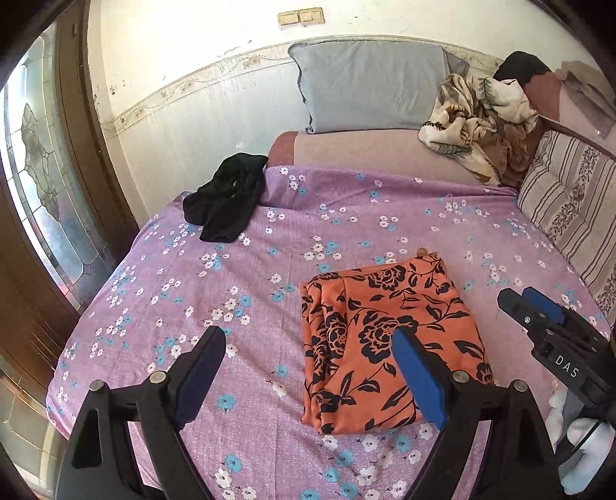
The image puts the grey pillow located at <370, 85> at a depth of 597 mm.
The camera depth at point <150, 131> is 816 mm.
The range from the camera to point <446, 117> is 527 mm.
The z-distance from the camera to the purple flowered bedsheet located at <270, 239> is 585 mm.
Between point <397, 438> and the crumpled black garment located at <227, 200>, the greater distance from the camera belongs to the crumpled black garment located at <227, 200>.
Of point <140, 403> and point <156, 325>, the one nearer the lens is point <140, 403>.
